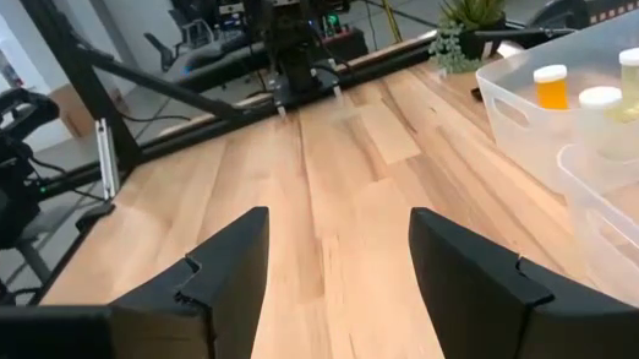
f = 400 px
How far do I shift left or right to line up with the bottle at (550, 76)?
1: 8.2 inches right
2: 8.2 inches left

1: 8.2 inches right

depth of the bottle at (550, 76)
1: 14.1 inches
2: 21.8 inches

1: 14.1 inches

